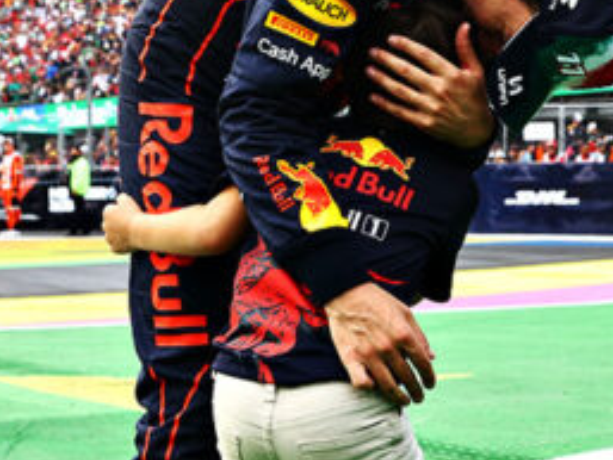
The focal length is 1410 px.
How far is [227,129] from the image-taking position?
2011 mm

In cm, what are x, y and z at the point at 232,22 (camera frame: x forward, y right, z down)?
(235, -12, -34)

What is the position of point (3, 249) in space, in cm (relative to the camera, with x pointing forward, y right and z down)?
(2008, -419, 27)

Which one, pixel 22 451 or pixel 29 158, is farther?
pixel 29 158

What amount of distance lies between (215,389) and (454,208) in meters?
0.43

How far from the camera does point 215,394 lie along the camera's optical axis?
80.6 inches

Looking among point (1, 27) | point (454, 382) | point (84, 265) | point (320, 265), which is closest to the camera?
point (320, 265)

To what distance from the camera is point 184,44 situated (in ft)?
7.88

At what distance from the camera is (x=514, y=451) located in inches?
192

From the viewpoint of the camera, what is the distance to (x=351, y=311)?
186cm

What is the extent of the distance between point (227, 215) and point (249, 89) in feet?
0.87

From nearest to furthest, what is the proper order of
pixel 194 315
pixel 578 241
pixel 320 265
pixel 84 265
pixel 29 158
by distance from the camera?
pixel 320 265 < pixel 194 315 < pixel 84 265 < pixel 578 241 < pixel 29 158

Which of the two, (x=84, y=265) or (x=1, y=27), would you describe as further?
(x=1, y=27)

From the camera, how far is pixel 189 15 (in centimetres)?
239

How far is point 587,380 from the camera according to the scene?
6.62 m

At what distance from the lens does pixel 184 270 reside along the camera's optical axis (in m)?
2.35

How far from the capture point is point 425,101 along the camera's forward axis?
191 cm

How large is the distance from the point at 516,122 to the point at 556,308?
28.4ft

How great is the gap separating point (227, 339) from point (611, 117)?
23.2 m

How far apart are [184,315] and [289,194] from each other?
1.70 feet

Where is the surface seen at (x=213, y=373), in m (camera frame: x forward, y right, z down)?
(2.12, -0.14, 0.21)

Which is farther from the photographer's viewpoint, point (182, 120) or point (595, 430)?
point (595, 430)

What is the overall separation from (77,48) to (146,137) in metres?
40.6
